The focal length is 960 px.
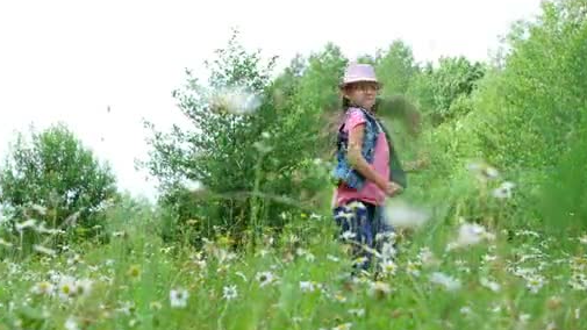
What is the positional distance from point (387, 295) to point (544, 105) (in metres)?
18.8

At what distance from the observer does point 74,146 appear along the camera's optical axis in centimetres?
4518

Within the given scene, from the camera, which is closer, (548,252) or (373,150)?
(548,252)

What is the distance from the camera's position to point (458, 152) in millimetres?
33954

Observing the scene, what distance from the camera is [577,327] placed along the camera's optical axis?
10.7 ft

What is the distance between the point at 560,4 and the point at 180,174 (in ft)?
52.2

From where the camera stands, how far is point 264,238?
5.21 m

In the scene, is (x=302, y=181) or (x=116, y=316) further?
(x=302, y=181)

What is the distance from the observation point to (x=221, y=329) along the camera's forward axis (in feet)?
11.0

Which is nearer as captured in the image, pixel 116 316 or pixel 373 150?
pixel 116 316

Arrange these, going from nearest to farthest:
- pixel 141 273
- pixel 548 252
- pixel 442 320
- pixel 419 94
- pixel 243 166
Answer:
pixel 442 320
pixel 141 273
pixel 548 252
pixel 243 166
pixel 419 94

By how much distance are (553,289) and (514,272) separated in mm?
805

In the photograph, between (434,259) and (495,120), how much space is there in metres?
28.7

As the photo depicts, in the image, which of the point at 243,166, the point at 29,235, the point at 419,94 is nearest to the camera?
the point at 29,235

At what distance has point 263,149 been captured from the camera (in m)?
3.02

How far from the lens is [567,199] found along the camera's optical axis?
313cm

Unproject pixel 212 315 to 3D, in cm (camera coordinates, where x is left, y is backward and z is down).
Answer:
(31, -365, 57)

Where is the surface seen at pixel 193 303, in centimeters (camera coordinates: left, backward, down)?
(39, -379, 55)

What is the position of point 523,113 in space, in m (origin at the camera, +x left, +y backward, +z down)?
(-6.97, -28.94, -1.57)

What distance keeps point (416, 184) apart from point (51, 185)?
35.0 metres

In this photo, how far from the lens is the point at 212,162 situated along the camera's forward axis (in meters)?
33.3

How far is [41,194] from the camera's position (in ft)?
133

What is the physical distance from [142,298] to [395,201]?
11.7 feet
